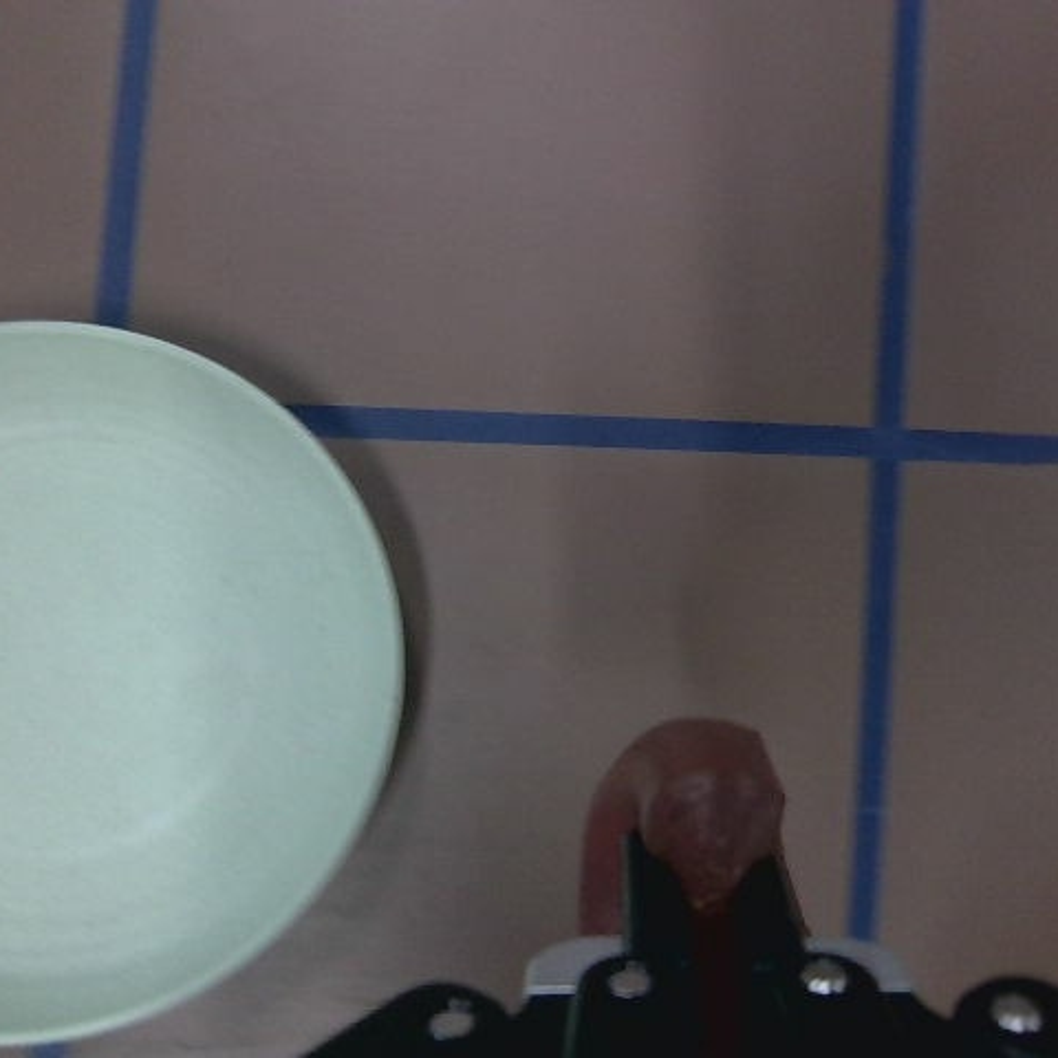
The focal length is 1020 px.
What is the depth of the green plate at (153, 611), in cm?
27.9
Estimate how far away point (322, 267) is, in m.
0.31
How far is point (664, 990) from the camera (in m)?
0.11
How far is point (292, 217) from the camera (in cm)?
31.3
